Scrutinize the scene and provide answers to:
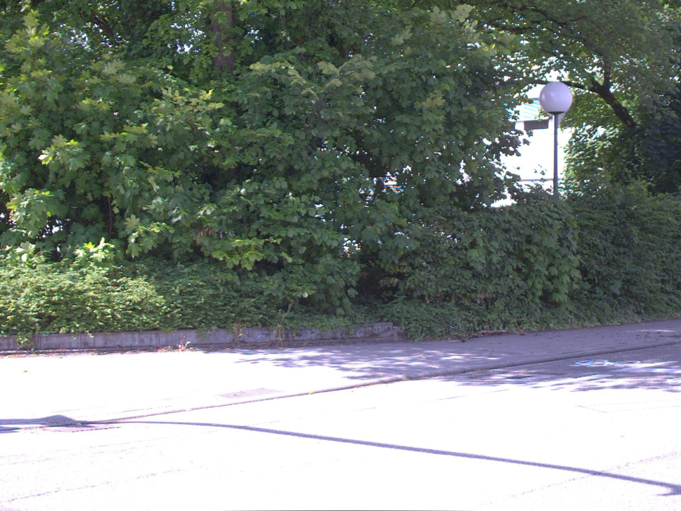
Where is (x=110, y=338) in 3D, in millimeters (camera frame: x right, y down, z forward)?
(-2821, 1012, 17884)

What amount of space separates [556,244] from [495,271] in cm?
123

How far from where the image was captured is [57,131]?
18.2 meters

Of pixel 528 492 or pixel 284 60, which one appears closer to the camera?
pixel 528 492

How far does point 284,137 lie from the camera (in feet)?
62.9

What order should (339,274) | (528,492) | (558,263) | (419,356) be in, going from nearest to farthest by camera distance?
1. (528,492)
2. (419,356)
3. (339,274)
4. (558,263)

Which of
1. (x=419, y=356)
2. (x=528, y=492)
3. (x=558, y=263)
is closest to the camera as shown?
(x=528, y=492)

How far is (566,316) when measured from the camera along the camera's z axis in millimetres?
22537

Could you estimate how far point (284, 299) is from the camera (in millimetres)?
19075

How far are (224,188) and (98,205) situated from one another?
1687mm

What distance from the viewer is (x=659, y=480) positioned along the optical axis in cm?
890

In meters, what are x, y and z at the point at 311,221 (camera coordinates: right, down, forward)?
(-0.38, -0.44, 19.37)

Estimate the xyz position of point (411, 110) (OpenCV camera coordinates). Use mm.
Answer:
(1027, -2089, 21101)

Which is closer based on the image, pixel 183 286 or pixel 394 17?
pixel 183 286

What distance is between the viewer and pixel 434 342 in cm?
1974

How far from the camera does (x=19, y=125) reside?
18.6m

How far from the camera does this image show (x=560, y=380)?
15.4m

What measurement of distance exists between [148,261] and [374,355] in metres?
3.20

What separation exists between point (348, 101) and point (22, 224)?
16.5 ft

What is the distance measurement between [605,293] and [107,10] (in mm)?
9024

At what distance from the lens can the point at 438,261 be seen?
20.4m

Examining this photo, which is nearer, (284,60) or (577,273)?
(284,60)

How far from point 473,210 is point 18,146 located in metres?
6.39
